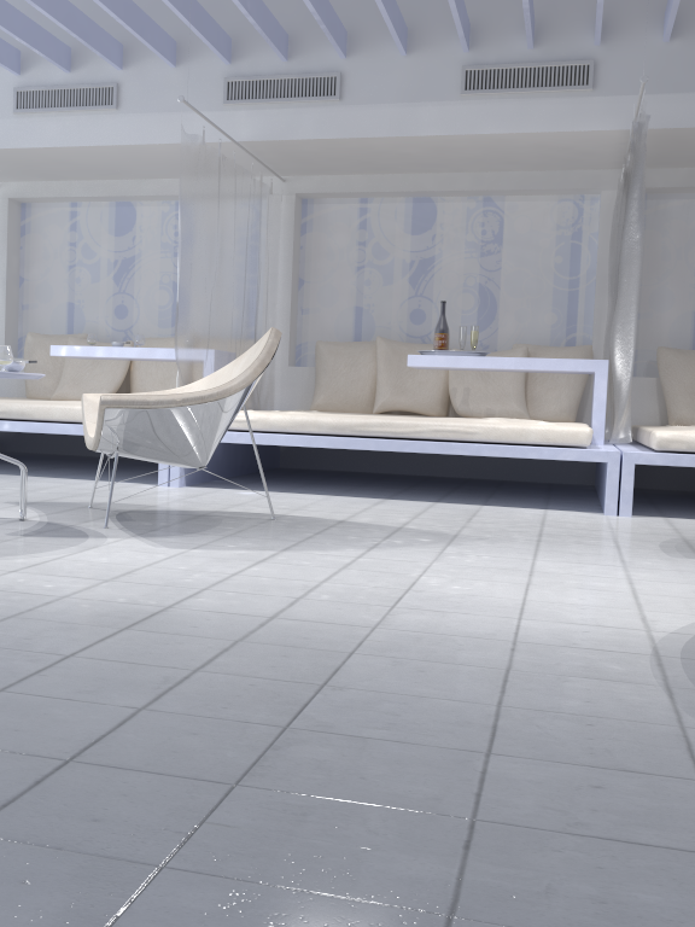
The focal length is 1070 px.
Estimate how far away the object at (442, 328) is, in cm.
611.4
